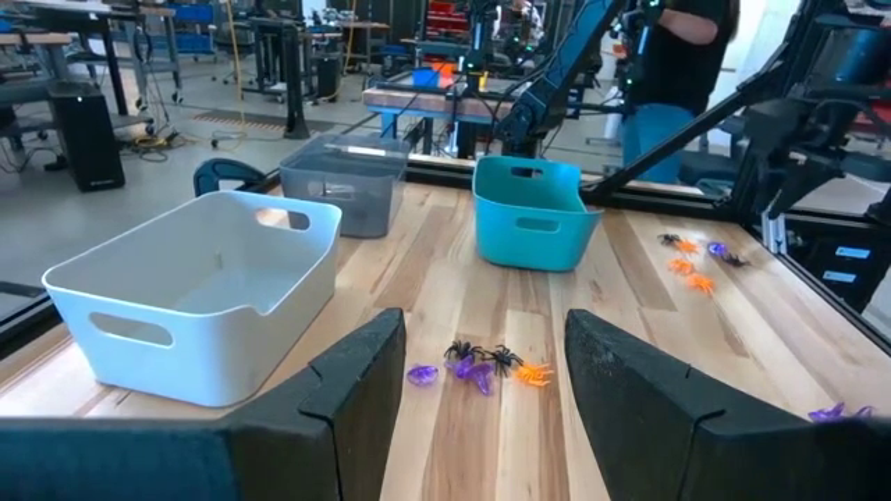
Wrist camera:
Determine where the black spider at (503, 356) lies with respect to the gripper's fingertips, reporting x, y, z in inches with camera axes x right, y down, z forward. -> (1.4, 2.6, 10.3)
